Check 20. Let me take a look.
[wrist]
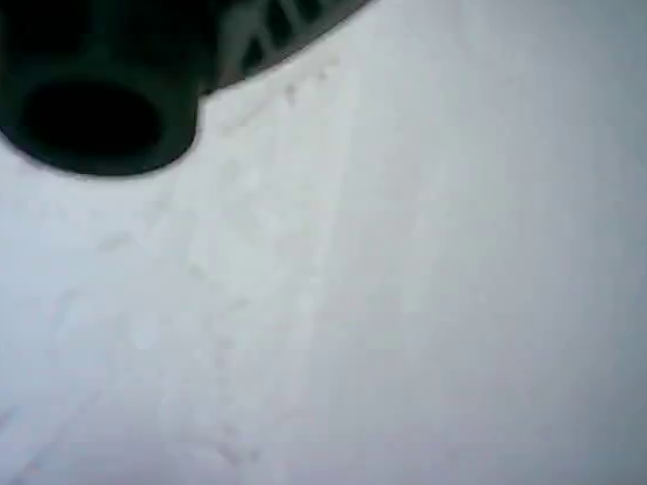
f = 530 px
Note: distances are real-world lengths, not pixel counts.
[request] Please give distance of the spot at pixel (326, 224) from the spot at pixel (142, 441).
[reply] 0.149 meters
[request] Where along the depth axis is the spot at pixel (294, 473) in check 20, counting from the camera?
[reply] 0.271 meters
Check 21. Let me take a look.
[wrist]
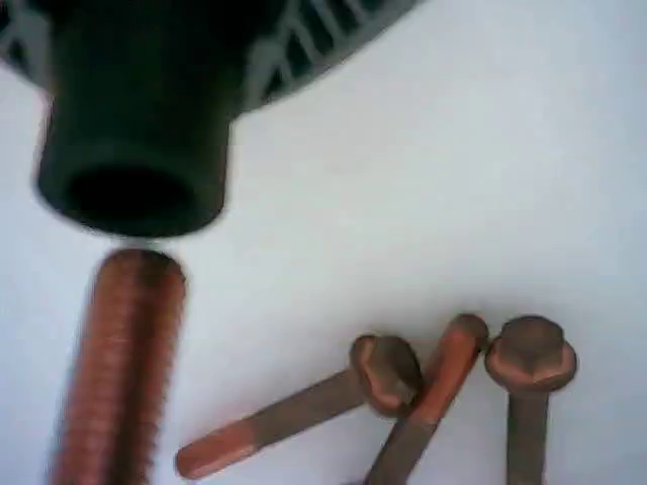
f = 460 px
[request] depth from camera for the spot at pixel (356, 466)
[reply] 0.202 meters
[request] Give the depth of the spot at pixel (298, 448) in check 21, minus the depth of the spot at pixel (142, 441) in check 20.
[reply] -0.063 meters
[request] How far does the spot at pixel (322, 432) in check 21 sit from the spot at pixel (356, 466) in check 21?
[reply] 0.021 meters
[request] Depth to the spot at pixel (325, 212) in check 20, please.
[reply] 0.208 meters
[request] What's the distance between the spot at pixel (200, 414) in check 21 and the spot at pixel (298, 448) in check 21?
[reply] 0.045 meters
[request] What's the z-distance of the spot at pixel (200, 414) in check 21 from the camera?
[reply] 0.202 meters
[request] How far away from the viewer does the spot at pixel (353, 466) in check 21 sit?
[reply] 0.202 meters
